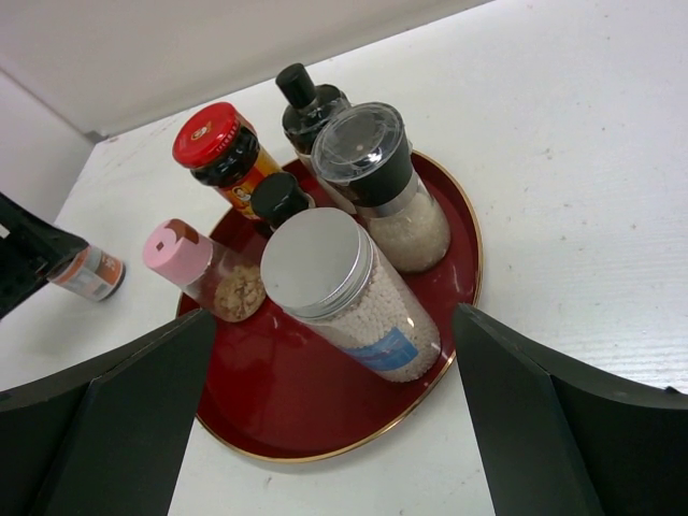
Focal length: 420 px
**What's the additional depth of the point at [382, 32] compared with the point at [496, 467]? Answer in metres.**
0.467

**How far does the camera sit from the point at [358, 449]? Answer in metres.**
0.308

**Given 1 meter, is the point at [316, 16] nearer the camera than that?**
yes

